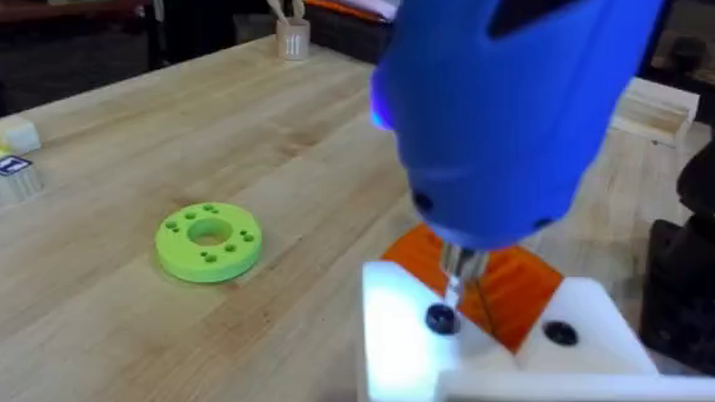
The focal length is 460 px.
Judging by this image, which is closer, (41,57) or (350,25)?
(350,25)

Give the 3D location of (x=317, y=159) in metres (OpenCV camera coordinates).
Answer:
(-0.048, -0.049, 0.546)

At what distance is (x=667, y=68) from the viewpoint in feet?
5.050

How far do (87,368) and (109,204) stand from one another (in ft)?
0.604

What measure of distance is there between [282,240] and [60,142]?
297 mm

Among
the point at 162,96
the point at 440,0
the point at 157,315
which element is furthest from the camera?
the point at 162,96

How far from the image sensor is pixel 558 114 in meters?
0.104

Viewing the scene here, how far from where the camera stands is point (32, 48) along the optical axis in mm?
2565

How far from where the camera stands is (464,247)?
5.16 inches

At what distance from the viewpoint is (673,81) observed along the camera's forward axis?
1.536m

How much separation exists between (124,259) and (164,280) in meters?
0.043

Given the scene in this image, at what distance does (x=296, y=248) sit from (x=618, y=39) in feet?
1.128

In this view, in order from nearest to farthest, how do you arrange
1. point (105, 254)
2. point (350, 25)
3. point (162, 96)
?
point (105, 254) → point (162, 96) → point (350, 25)

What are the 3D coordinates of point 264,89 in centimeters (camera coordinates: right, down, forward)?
(-14.0, -16.8, 68.9)

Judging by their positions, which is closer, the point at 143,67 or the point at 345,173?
the point at 345,173

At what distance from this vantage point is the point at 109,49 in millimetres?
2688

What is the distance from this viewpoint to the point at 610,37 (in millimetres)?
99

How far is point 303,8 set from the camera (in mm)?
837

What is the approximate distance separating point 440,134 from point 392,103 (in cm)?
1.6

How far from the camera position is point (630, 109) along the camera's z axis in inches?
29.30

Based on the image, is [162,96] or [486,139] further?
[162,96]

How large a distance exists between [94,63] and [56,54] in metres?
0.259

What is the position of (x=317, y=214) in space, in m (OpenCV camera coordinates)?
(-0.040, 0.013, 0.462)
